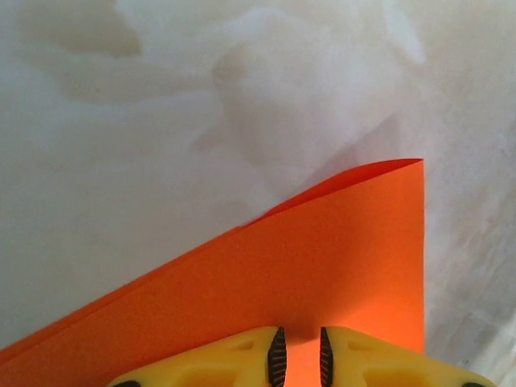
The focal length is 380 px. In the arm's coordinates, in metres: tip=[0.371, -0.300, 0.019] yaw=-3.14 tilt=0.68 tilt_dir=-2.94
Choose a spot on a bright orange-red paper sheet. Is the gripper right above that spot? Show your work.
Bright orange-red paper sheet: pixel (334, 257)
Going straight down, the gripper lands at: (296, 340)
Offset right in the image ≈ 0.012 m
Offset up in the image ≈ 0.020 m
Image right, in the arm's axes = (cos(yaw), sin(yaw)) = (cos(-3.14), sin(-3.14)) = (-1.000, -0.002)
Image up, in the arm's axes = (-sin(yaw), cos(yaw)) = (0.002, -1.000)
Move = offset right × image right + offset up × image up = 0.012 × (-1.000, -0.002) + 0.020 × (0.002, -1.000) = (-0.012, -0.020) m
New position = tip + move = (0.371, -0.300) + (-0.012, -0.020) = (0.359, -0.320) m
Length of the move = √((-0.012)² + (-0.020)²) = 0.023 m
Lined up (within 0.02 m)? 0.023 ≥ 0.02, so no
